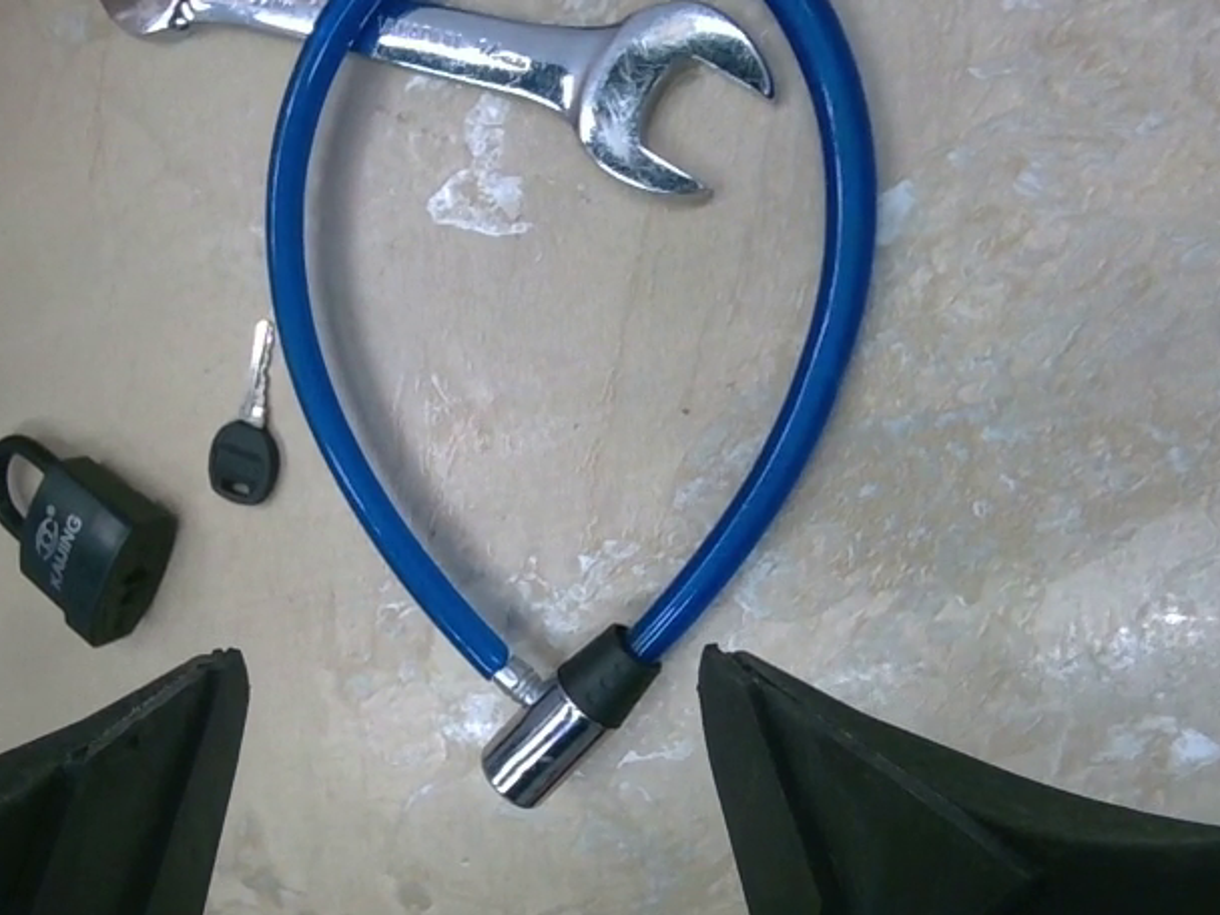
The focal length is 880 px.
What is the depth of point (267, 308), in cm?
29.4
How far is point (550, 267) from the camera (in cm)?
25.3
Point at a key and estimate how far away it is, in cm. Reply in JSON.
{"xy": [249, 458], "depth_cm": 30.1}
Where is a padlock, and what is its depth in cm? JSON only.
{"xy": [83, 538], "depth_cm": 31.0}
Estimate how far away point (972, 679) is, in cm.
22.8
